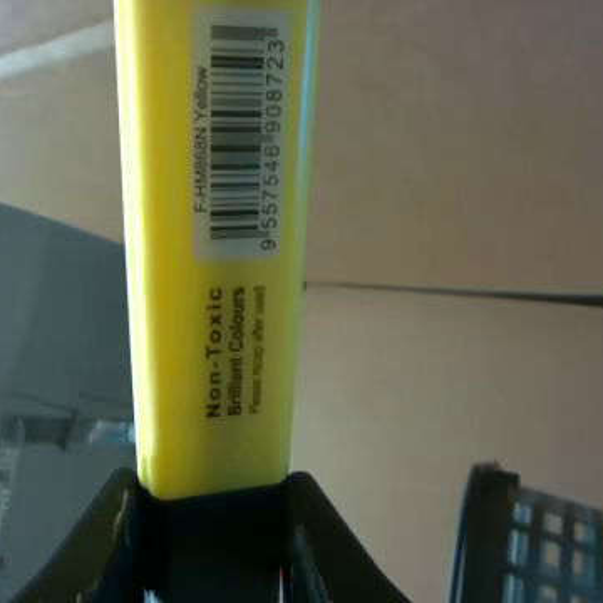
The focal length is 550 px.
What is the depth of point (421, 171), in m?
0.330
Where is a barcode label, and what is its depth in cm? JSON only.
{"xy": [238, 34], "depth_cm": 6.8}
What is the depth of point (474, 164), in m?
0.309
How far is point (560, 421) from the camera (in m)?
0.608
